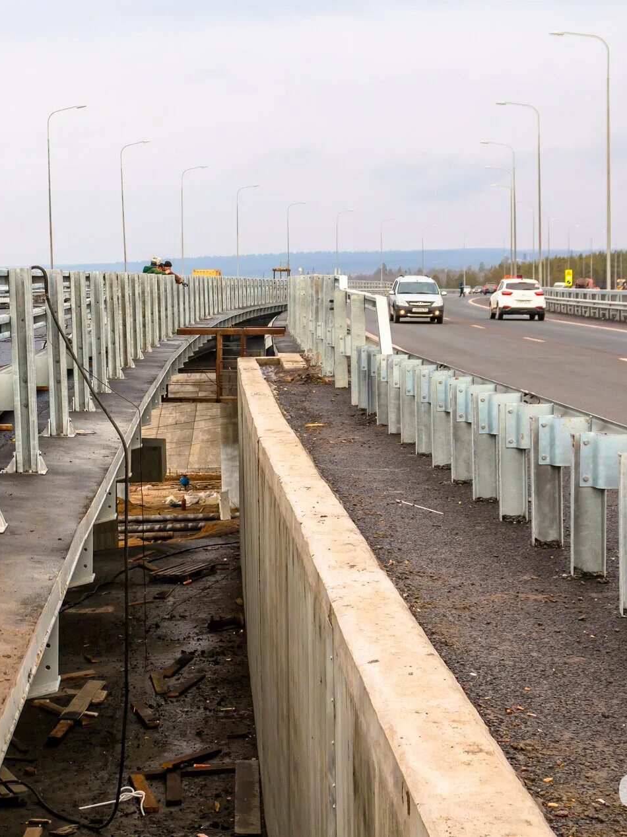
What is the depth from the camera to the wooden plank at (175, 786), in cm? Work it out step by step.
Edge pixels: (173, 770), (174, 805)
Actual size across the line of sight ≈ 26.7 cm
Size in the image = √((174 - 173)² + (805 - 770)²) = 35 px
Focal length ≈ 1320 px
Distance = focal length · actual size / size in the image = 1320 · 26.7 / 35 = 1007.0 cm
